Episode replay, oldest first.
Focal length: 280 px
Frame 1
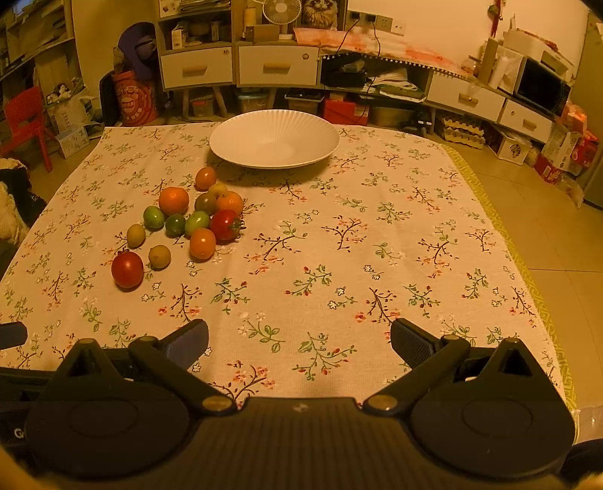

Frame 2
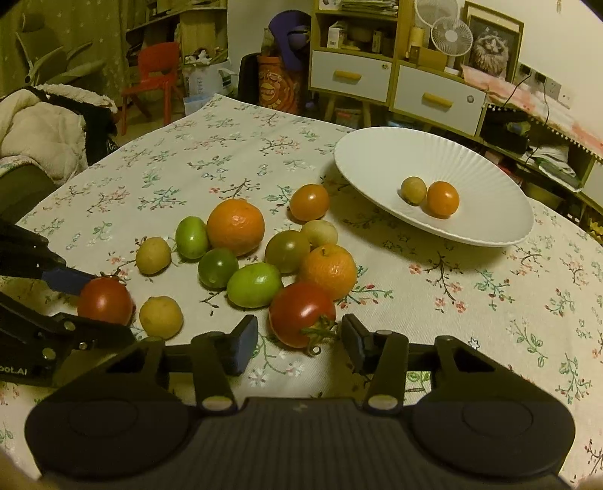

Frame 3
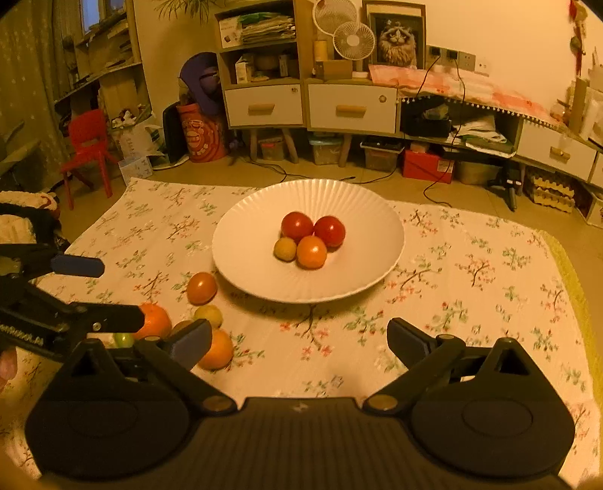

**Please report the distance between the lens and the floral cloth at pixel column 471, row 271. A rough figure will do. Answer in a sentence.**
The estimated depth of the floral cloth at pixel column 471, row 271 from the camera is 279 mm.

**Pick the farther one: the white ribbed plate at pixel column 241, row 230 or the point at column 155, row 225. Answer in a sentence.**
Of the white ribbed plate at pixel column 241, row 230 and the point at column 155, row 225, the one with the larger depth is the point at column 155, row 225.

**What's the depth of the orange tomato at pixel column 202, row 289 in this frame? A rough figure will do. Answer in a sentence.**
Along the camera's viewing axis, the orange tomato at pixel column 202, row 289 is 272 mm out.

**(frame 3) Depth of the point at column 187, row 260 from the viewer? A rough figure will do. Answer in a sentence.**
From the lens, the point at column 187, row 260 is about 329 mm away.

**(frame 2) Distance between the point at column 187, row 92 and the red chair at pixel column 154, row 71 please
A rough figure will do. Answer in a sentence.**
The point at column 187, row 92 and the red chair at pixel column 154, row 71 sit about 265 mm from each other.

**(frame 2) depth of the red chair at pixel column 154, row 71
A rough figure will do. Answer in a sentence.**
The z-distance from the camera to the red chair at pixel column 154, row 71 is 1272 mm.

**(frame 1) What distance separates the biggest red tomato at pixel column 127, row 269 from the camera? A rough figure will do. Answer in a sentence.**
Seen from the camera, the biggest red tomato at pixel column 127, row 269 lies at a depth of 257 mm.

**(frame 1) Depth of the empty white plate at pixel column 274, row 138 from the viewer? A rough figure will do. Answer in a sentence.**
The camera sees the empty white plate at pixel column 274, row 138 at a depth of 473 mm.

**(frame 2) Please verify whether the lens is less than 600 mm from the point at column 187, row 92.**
No

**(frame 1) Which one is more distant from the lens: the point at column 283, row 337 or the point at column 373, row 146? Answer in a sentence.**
Of the point at column 283, row 337 and the point at column 373, row 146, the camera is farther from the point at column 373, row 146.

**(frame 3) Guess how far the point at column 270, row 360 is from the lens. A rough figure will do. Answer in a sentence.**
The camera is separated from the point at column 270, row 360 by 224 mm.

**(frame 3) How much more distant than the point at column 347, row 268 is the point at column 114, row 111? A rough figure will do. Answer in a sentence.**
Taking the point at column 347, row 268 as the reference, the point at column 114, row 111 is farther away by 1065 mm.

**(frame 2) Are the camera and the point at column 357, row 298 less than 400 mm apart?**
Yes

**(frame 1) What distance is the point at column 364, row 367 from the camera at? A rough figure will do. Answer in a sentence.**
The camera depth at the point at column 364, row 367 is 225 mm.

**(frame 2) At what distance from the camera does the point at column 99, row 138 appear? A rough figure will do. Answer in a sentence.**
The range from the camera to the point at column 99, row 138 is 447 mm.

